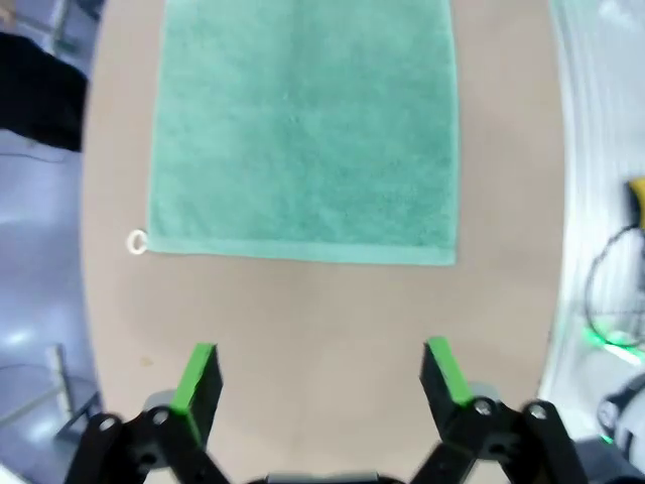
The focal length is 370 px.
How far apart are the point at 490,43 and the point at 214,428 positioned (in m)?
0.58

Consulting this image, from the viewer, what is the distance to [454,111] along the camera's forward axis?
34.9 cm

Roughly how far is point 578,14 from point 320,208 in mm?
583

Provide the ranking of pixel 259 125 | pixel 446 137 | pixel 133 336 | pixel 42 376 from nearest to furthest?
1. pixel 446 137
2. pixel 259 125
3. pixel 133 336
4. pixel 42 376

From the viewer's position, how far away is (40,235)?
4.809ft

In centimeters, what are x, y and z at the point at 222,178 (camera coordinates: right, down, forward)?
(-10.9, -7.7, 38.9)

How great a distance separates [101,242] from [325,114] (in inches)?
12.88

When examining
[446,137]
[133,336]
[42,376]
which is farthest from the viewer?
[42,376]

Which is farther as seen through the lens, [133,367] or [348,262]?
[133,367]

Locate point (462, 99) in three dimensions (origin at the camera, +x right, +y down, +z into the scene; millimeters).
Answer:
(150, -159, 347)

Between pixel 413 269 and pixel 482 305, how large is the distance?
0.09m

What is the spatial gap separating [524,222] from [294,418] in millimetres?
350

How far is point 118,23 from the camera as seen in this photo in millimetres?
388

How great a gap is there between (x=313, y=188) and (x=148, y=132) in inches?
8.59

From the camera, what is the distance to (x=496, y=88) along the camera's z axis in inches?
13.37

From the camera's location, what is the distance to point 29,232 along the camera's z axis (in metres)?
1.48

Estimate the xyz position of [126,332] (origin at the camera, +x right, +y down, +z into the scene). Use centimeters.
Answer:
(-26.0, 11.2, 43.2)

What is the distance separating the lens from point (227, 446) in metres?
0.43

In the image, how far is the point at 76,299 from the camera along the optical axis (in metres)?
1.47

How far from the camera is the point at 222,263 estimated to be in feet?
1.31

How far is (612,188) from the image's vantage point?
1.486 ft

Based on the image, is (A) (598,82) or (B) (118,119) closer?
(B) (118,119)

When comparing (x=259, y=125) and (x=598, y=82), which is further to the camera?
(x=598, y=82)
